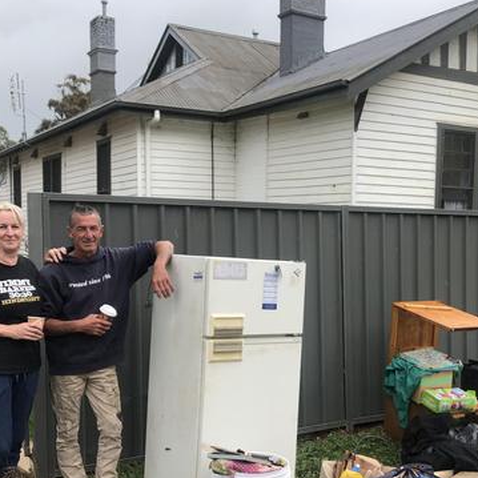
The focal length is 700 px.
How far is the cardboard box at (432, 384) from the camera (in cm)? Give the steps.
Edges: (413, 393), (453, 375)
Real span: about 33.9 cm
Span in the image = sqrt((453 - 413)^2 + (393 - 375)^2) = 44 px
Distance = focal length * real span / span in the image = 700 * 33.9 / 44 = 539.3 cm
